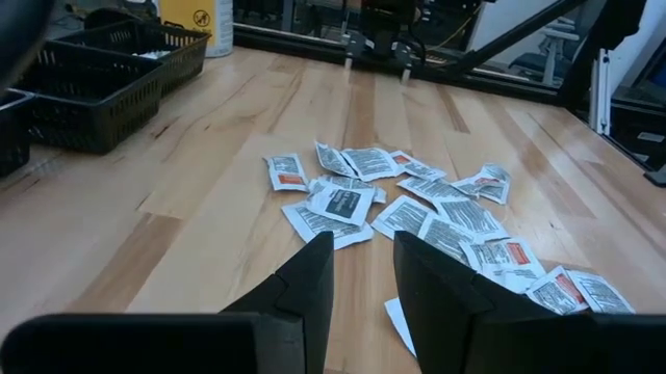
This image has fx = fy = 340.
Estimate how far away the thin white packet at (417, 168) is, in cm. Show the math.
True size: about 5.6 cm
Edges: (390, 155), (438, 178)
Size in pixels = sqrt((438 - 390)^2 + (178 - 155)^2) = 53 px
Distance = focal length * true size / size in pixels = 340 * 5.6 / 53 = 35.9 cm
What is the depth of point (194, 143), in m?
0.32
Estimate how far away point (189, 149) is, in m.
0.31
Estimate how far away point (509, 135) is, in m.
0.47
